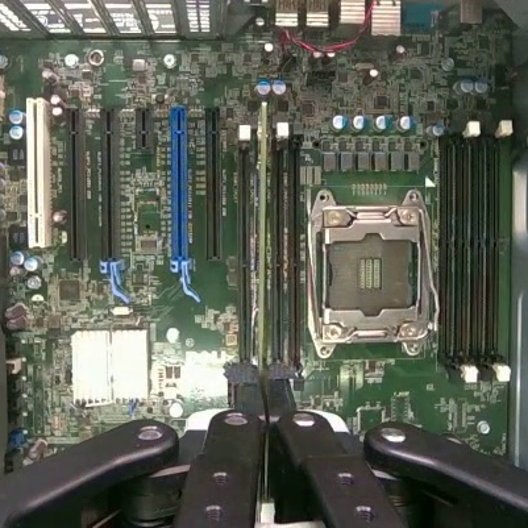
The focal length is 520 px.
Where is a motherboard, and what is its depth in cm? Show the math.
Pixel: (219, 208)
Opposite edges: (8, 241), (509, 233)
Size in pixels = sqrt((509 - 8)^2 + (241 - 233)^2) = 501 px
True size: about 30.6 cm
Distance from the camera = focal length * true size / size in pixels = 520 * 30.6 / 501 = 31.8 cm
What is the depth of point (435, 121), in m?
0.32
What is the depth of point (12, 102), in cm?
30.7
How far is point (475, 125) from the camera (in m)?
0.30
